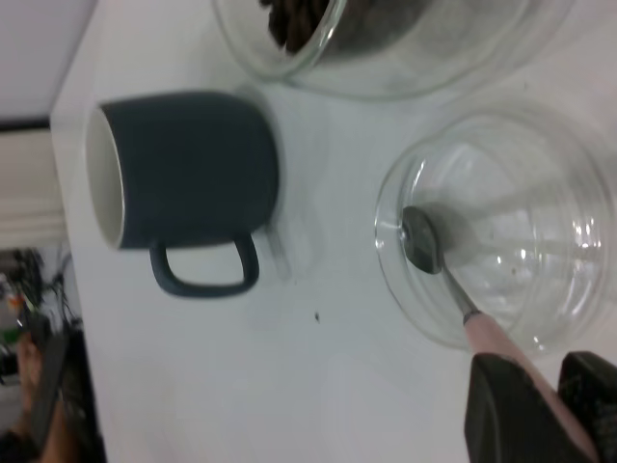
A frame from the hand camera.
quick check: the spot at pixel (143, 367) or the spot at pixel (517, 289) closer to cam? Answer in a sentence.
When the spot at pixel (143, 367) and the spot at pixel (517, 289) are compared by distance to the camera, the closer is the spot at pixel (517, 289).
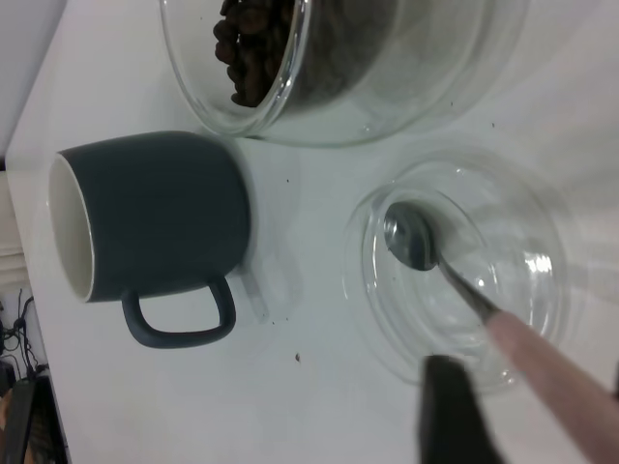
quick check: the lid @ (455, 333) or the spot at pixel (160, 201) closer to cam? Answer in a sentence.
When the lid @ (455, 333) and the spot at pixel (160, 201) are compared by distance to the camera, the closer is the lid @ (455, 333).
